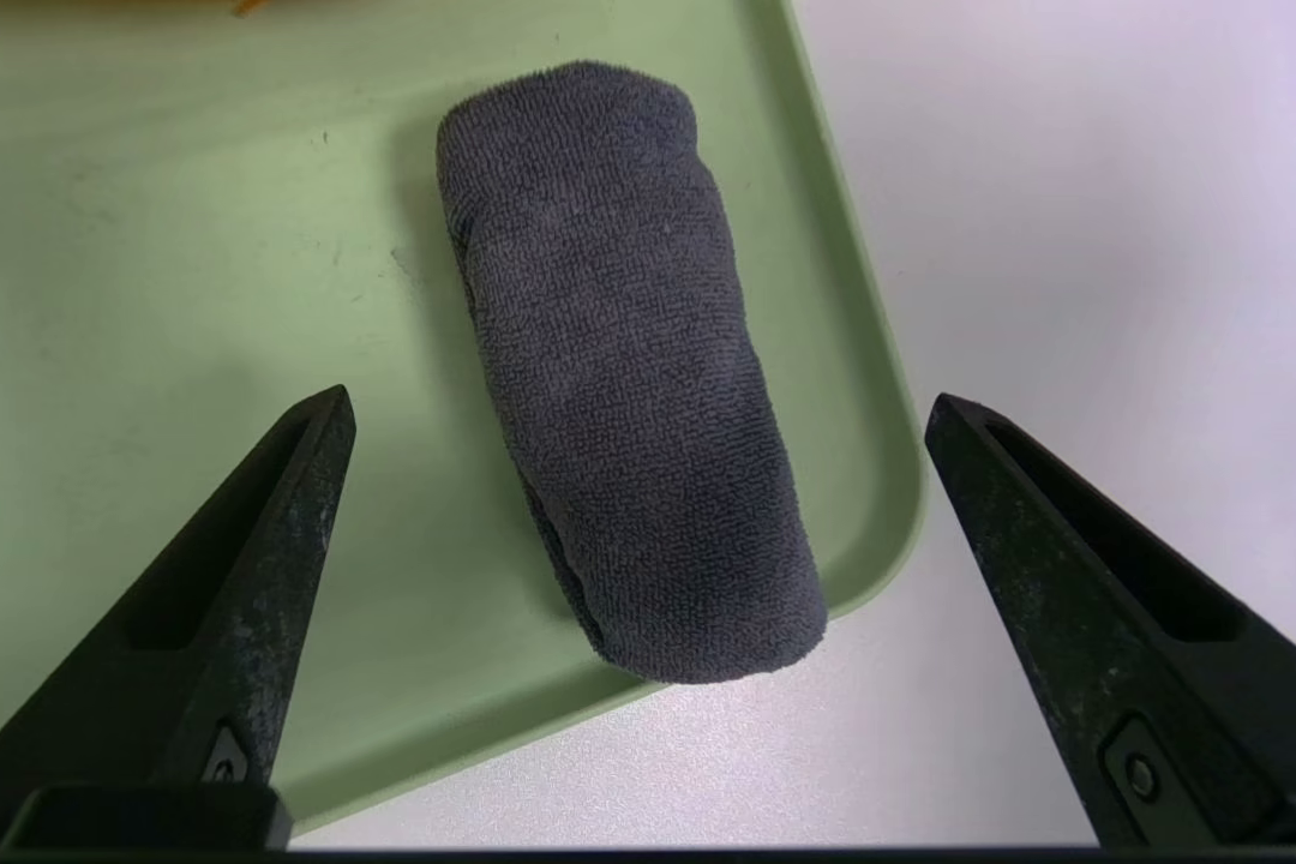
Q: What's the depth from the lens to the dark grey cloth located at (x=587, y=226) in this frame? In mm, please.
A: 143mm.
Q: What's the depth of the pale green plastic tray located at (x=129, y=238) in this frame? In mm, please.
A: 169mm.
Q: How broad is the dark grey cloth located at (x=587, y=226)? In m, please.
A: Somewhere near 0.053m.
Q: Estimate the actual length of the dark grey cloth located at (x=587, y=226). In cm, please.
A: Somewhere around 12.3cm.
